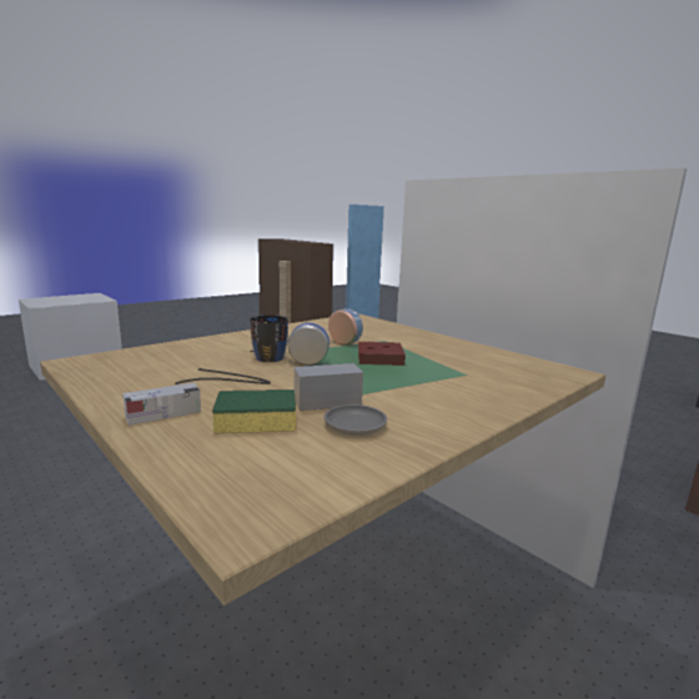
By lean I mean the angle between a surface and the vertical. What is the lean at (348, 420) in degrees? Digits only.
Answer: 89
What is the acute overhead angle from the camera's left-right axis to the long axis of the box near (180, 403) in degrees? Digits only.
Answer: 32
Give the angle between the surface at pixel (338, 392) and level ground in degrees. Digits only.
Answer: 90
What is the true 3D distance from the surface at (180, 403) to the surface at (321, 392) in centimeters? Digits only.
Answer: 21
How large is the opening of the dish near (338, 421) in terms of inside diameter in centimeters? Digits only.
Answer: 9
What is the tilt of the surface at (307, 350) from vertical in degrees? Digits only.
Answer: 0
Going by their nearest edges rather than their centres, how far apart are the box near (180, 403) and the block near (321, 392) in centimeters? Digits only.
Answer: 15
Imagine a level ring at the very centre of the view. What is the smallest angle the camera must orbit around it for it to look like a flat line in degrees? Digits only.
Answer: 16
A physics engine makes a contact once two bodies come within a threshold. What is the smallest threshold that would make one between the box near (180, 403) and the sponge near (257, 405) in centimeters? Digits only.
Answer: 3
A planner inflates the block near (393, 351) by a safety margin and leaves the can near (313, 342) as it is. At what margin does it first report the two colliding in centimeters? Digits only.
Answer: 6
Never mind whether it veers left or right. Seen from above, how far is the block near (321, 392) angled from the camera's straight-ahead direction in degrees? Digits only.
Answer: 72
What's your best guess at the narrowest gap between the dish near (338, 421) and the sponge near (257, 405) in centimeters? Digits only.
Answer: 4
